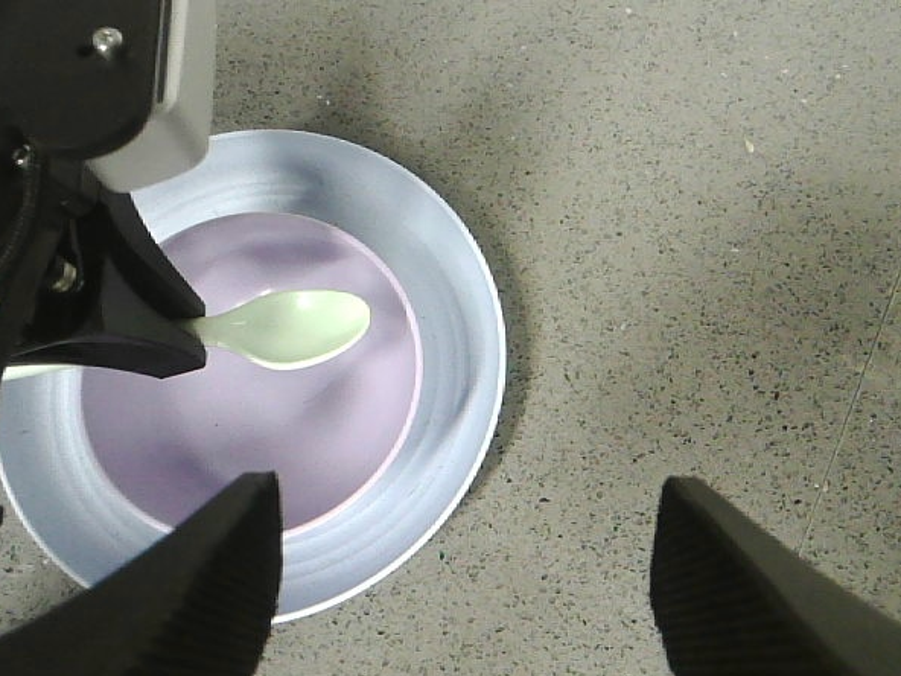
- Sideways distance, fingertips to the spoon?
[A] 0.068m right
[B] 0.068m left
- B
- Would the hand remain short of the spoon following a 0.1m forward move along its axis?
[A] No
[B] Yes
- B
